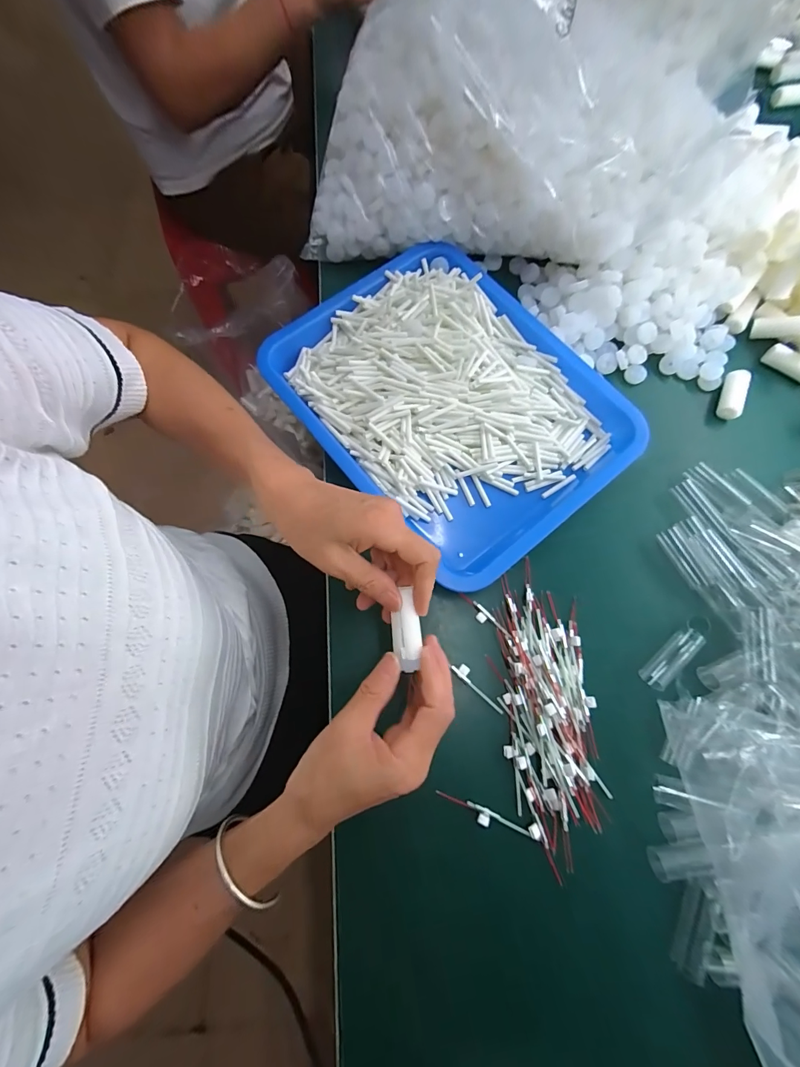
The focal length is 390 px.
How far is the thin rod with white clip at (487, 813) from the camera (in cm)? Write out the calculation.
Opposite edges: (436, 794), (540, 835)
Physical span ≈ 8.9 cm
Apparent span = √((540 - 436)² + (835 - 794)²) = 112 px
Depth = focal length · physical span / apparent span = 390 · 8.9 / 112 = 31.0 cm
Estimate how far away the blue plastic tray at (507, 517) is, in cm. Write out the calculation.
Opposite edges: (350, 284), (560, 526)
Physical span ≈ 32.2 cm
Apparent span = √((560 - 350)² + (526 - 284)²) = 320 px
Depth = focal length · physical span / apparent span = 390 · 32.2 / 320 = 39.2 cm
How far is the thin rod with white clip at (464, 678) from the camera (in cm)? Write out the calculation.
Opposite edges: (454, 664), (505, 715)
Physical span ≈ 6.2 cm
Apparent span = √((505 - 454)² + (715 - 664)²) = 72 px
Depth = focal length · physical span / apparent span = 390 · 6.2 / 72 = 33.6 cm
